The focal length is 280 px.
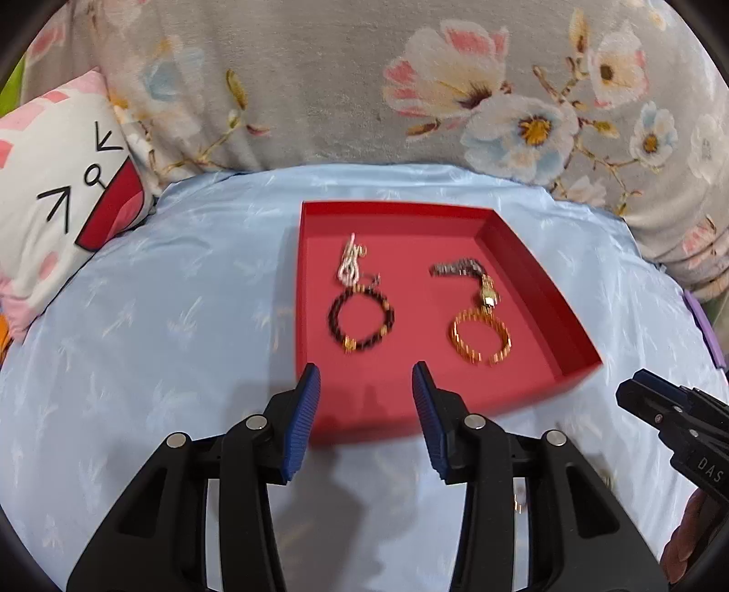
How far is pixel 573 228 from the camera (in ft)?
1.246

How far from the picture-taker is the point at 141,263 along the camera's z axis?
0.264 metres

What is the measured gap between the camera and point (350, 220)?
0.313m

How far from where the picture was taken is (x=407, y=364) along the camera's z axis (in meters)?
0.218

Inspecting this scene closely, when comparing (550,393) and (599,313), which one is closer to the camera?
(550,393)

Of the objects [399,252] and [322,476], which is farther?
[399,252]

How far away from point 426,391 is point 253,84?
43.1 centimetres

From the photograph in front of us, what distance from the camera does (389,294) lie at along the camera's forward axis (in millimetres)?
270

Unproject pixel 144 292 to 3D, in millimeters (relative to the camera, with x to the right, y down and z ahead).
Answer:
(-240, -4, 237)

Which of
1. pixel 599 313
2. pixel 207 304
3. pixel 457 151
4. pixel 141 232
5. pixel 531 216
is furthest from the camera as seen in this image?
pixel 457 151

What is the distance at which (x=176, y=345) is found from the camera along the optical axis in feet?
0.664

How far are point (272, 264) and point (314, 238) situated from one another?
0.199 feet

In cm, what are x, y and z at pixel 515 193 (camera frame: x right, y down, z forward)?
(25.6, -17.3, 40.4)

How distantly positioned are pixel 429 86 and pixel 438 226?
21.4 centimetres

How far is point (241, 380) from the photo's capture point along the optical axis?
192 millimetres

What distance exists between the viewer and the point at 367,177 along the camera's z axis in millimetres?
403

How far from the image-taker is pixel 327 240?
1.040 feet

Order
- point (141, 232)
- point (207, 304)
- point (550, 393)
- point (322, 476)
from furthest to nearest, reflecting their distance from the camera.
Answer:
point (141, 232), point (207, 304), point (550, 393), point (322, 476)

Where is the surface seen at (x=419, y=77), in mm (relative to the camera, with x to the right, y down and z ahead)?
(76, -306, 300)

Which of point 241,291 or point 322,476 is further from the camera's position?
point 241,291

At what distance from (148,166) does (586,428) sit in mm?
717

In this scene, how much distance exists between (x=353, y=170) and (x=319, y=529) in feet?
1.431

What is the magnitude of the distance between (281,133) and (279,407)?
0.417 metres
